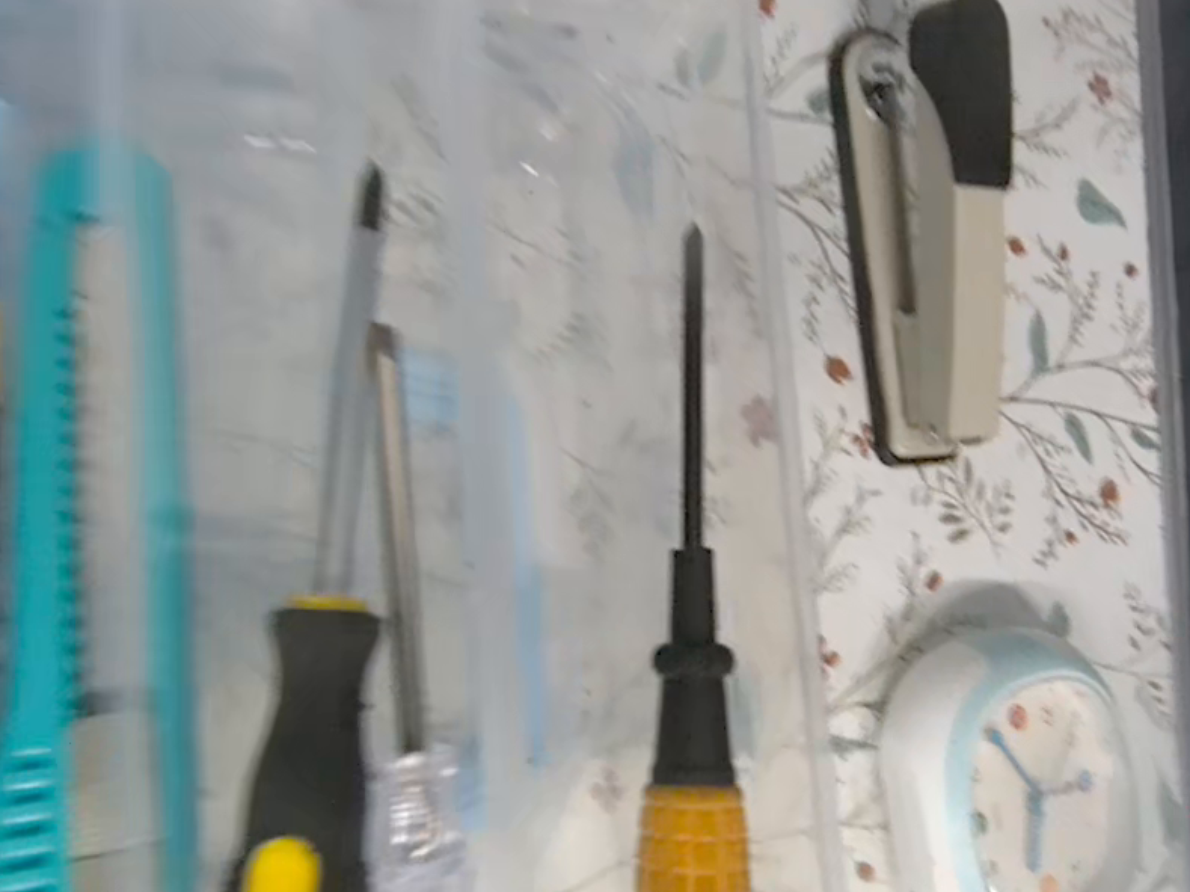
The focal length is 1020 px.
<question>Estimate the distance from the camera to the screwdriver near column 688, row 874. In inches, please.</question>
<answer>Approx. 7.2 inches</answer>
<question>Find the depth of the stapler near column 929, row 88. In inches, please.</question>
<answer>Approx. 13.9 inches</answer>
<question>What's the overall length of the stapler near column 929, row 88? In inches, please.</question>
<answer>Approx. 5.7 inches</answer>
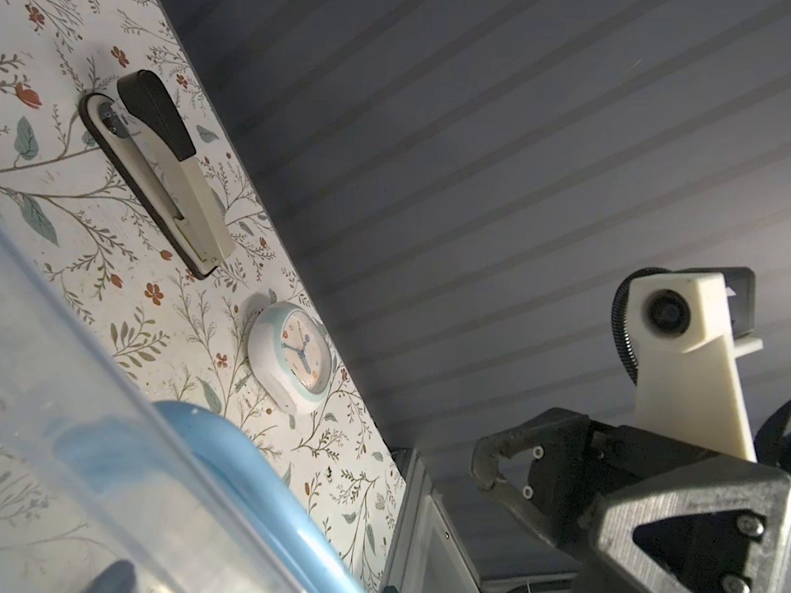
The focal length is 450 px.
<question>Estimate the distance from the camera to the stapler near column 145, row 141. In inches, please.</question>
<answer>Approx. 13.9 inches</answer>
